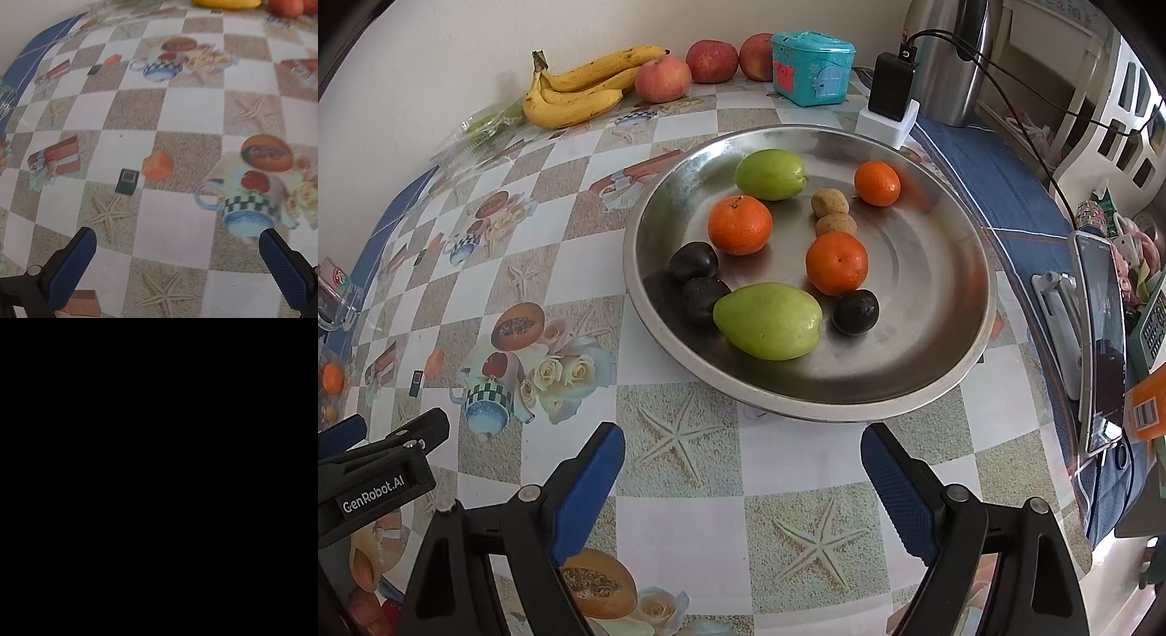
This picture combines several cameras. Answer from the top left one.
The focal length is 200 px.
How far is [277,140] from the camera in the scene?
0.166 metres

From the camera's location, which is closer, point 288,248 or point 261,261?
point 288,248

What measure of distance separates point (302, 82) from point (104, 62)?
0.948ft

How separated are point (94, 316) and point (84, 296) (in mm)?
21

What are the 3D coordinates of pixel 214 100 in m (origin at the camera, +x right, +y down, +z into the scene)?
(0.059, -0.064, 0.201)

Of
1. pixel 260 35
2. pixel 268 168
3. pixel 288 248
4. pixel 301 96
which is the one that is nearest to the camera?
pixel 288 248

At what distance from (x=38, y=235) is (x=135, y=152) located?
0.498ft

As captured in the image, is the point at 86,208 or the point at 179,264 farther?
the point at 86,208

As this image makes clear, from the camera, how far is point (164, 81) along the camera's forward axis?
0.230m

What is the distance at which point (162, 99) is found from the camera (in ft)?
0.713

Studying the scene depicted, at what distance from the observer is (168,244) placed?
152mm

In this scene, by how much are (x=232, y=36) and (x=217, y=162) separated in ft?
0.695

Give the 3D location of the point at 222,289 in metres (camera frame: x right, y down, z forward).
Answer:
(0.049, 0.105, 0.126)

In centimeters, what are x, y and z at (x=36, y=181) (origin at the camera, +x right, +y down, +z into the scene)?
(-15.9, 2.6, 21.7)

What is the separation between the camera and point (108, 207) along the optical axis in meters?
0.179

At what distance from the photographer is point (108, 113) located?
0.229m

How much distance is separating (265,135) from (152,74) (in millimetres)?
159

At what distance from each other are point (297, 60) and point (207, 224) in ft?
0.830

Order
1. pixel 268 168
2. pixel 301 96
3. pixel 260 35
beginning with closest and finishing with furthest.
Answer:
pixel 268 168, pixel 301 96, pixel 260 35

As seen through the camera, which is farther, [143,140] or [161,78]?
[161,78]

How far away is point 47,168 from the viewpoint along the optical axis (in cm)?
22.0

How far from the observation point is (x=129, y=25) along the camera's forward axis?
314mm

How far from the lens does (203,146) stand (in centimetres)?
18.2
